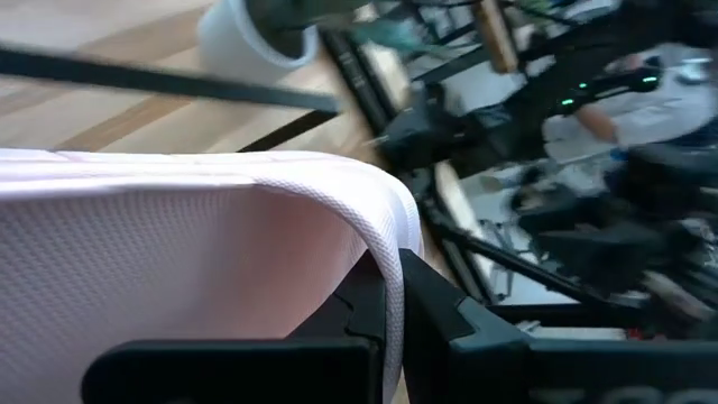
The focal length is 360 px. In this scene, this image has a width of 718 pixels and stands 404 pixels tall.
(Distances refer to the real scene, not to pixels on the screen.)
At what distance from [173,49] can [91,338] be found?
0.31 meters

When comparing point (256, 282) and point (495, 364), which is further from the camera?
point (256, 282)

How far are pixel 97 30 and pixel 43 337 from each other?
29.5 cm

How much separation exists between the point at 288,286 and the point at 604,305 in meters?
0.62

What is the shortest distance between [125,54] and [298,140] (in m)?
0.20

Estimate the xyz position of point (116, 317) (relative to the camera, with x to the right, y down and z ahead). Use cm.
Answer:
(-8.4, 3.8, 12.3)

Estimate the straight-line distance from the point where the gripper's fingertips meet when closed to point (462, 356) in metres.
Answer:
0.06

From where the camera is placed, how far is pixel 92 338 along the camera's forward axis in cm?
12.1

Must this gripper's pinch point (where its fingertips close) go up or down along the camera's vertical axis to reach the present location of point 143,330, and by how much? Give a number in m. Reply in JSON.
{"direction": "down", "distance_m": 0.026}

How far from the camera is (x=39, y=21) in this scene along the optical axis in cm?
27.3

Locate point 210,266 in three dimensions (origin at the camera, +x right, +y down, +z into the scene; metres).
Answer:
(-0.055, 0.022, 0.133)

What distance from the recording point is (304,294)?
14.6cm

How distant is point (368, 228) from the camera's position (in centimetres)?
8.4

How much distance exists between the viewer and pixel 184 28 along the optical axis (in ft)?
1.20

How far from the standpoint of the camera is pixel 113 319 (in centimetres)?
12.3

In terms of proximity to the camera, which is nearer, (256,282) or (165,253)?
(165,253)

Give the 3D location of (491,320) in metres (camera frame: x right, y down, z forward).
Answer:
(0.023, 0.020, 0.063)

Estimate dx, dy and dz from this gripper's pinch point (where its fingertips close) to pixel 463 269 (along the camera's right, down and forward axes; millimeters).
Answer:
(183, 102, 576)

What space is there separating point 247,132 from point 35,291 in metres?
0.29

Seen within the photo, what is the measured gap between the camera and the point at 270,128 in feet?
1.32

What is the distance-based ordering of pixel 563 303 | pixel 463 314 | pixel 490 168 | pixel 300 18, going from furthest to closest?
1. pixel 563 303
2. pixel 490 168
3. pixel 300 18
4. pixel 463 314

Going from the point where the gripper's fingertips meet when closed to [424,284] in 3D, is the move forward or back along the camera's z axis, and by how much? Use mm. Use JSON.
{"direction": "back", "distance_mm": 31}

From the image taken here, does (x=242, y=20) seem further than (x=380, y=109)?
No

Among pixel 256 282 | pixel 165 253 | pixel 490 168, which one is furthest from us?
pixel 490 168

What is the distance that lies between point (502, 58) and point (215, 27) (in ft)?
4.30

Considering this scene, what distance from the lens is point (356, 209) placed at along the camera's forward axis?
86 millimetres

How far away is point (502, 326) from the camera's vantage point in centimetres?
6.2
